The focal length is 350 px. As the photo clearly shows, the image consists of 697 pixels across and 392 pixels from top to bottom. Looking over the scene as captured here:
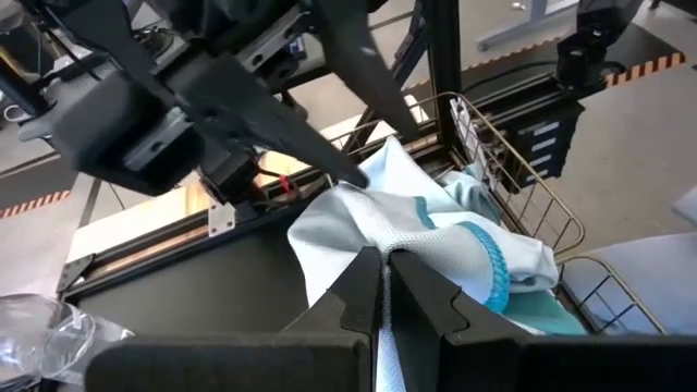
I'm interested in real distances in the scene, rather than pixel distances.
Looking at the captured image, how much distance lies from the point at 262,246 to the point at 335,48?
475 millimetres

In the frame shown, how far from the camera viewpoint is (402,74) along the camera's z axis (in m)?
0.482

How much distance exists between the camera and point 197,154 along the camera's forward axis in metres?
0.188

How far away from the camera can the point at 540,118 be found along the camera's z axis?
0.584m

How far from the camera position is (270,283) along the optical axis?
546mm

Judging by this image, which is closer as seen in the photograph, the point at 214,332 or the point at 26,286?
the point at 214,332

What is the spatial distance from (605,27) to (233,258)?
66.8cm

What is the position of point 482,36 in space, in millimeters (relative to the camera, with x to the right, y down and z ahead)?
(811, -1006, 2163)

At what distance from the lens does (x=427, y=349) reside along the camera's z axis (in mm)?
65

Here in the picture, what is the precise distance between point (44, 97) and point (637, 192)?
1.912 metres

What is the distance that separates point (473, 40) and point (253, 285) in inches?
84.94

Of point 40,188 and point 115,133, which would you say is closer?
point 115,133

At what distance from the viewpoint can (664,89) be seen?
1.655 meters

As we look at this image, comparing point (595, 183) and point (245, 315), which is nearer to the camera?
point (245, 315)

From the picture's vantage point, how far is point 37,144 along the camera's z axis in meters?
2.893

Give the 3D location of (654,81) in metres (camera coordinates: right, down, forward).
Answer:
(1.471, -0.575, 1.697)

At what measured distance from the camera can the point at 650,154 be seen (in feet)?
4.806
